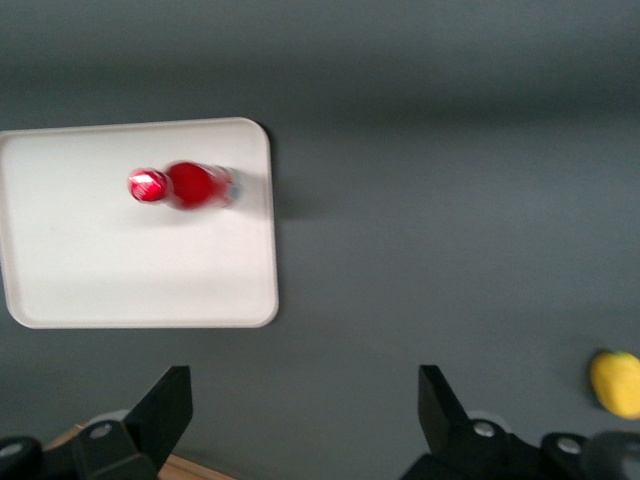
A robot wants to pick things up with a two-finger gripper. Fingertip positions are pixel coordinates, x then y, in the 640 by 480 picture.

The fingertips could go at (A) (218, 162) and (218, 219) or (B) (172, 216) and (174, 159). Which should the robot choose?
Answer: B

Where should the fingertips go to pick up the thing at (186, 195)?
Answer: [[173, 216], [174, 159]]

